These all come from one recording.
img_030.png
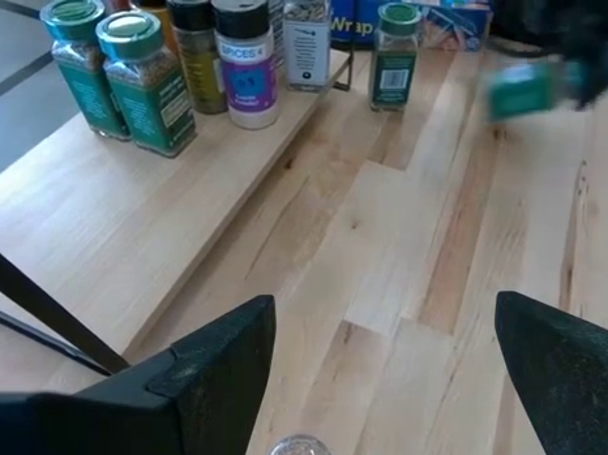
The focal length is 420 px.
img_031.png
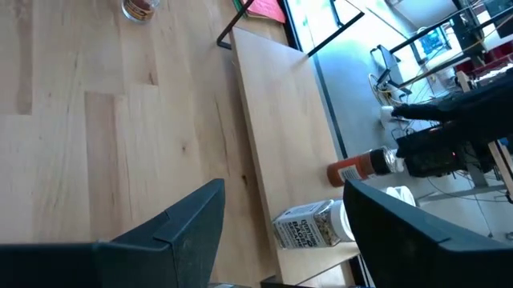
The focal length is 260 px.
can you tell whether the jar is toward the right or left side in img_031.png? Left
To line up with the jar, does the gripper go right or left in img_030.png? Left
